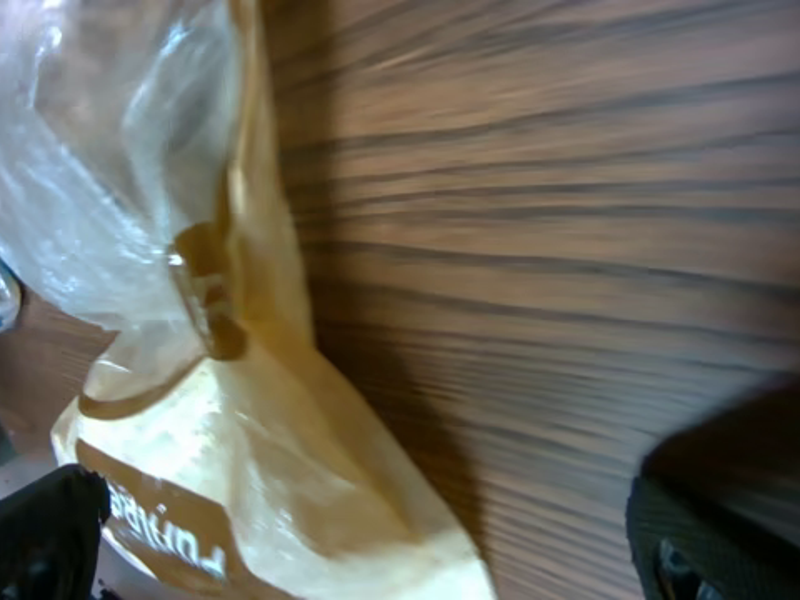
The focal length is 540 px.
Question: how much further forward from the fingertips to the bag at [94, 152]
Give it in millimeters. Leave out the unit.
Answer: 24

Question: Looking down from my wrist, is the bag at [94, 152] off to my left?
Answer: yep

